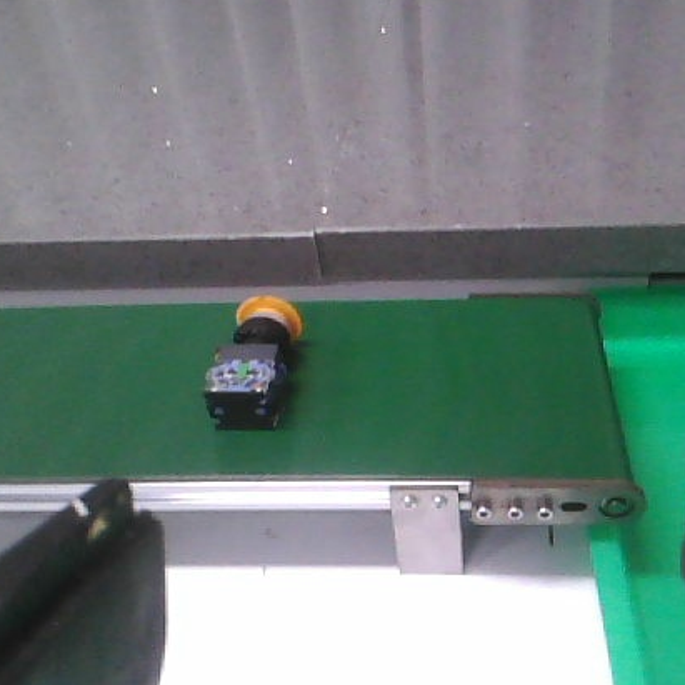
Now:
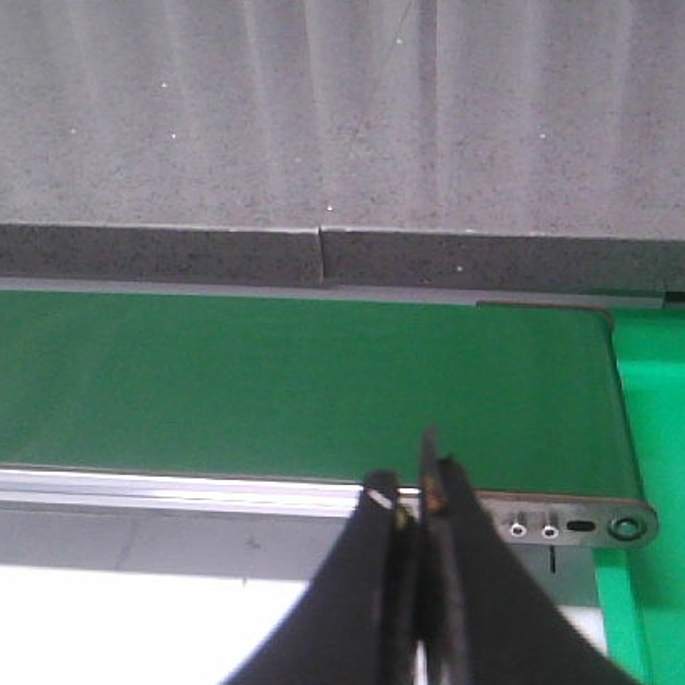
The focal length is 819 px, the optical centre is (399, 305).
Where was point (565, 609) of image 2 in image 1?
[565, 582]
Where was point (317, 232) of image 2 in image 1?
[313, 235]
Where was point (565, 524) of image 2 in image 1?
[559, 505]
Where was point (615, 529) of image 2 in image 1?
[606, 507]
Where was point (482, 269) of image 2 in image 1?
[473, 261]
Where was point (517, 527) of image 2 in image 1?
[514, 511]
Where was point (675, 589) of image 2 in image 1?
[667, 558]
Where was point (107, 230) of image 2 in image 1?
[111, 243]
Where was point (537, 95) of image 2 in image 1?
[520, 81]
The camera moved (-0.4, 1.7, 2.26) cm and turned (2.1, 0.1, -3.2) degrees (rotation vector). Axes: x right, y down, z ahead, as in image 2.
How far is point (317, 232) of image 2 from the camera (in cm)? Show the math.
In image 1: (313, 235)
Lens distortion: small
Corrected for the turn = (313, 235) rotated by (-2.1, -0.1, 3.2) degrees = (315, 260)
Shift in y = 260 − 232 = 28 px
Pixels from centre = 260 − 305 = -45 px
Depth = (focal length × move down − pixels from centre × move ahead) / shift = (819 × 1.7 − (-45) × 2.26) / 28 = (1392.3 − (-101.7)) / 28 = 1494 / 28 = 53.4 cm
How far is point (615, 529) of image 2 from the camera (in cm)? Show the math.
In image 1: (606, 507)
Lens distortion: small
Corrected for the turn = (606, 507) rotated by (-2.1, -0.1, 3.2) degrees = (594, 550)
Shift in x = 594 − 615 = -21 px
Pixels from centre = 594 − 399 = 195 px
Depth = (focal length × move right − pixels from centre × move ahead) / shift = (819 × (-0.4) − 195 × 2.26) / (-21) = (-327.6 − 440.7) / (-21) = -768.3 / (-21) = 36.6 cm
